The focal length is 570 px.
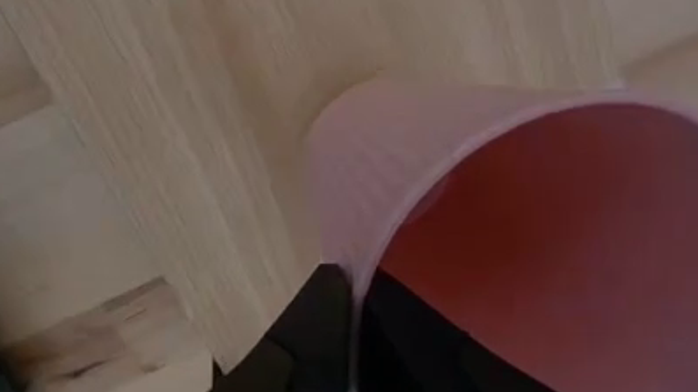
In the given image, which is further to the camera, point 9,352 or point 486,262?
point 9,352

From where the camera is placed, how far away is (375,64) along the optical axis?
21.9 cm

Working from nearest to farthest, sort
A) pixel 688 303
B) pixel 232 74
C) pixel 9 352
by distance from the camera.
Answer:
pixel 688 303 < pixel 232 74 < pixel 9 352

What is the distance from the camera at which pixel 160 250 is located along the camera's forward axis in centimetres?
22.6

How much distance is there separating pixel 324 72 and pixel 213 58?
0.136ft

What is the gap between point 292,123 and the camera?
8.65 inches

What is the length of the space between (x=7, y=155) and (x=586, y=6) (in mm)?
244

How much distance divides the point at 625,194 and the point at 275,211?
0.131 metres

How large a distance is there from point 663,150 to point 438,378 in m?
0.089

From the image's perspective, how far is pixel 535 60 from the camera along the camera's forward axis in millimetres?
231

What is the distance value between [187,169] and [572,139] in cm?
13.7

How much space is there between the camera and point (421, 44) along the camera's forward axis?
220 millimetres

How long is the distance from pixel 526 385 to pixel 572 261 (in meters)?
0.101

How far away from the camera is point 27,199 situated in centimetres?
23.9

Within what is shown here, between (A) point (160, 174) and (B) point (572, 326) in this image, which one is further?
(A) point (160, 174)

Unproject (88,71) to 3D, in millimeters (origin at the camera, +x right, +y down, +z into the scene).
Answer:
(-94, -45, 196)

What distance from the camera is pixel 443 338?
0.075 meters

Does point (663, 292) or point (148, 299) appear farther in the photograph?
point (148, 299)

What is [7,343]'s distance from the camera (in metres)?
0.261

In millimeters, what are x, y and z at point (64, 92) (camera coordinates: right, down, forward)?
(-103, -38, 197)

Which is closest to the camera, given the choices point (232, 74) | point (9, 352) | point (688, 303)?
point (688, 303)

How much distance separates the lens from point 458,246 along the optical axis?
0.184 metres

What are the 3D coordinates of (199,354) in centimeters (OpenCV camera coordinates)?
(-7.8, 8.2, 28.7)
